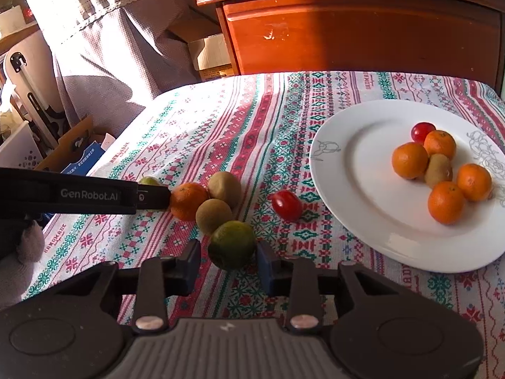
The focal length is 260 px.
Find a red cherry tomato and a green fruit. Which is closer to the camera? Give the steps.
Red cherry tomato: pixel (286, 203), depth ≈ 18.5 cm
Green fruit: pixel (233, 242), depth ≈ 13.8 cm
Compare the depths: 13.8 < 18.5
Answer: green fruit
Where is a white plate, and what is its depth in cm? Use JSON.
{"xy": [384, 208], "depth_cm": 16.4}
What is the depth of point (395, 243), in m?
0.135
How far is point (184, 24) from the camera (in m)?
0.583
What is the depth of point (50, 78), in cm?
60.8
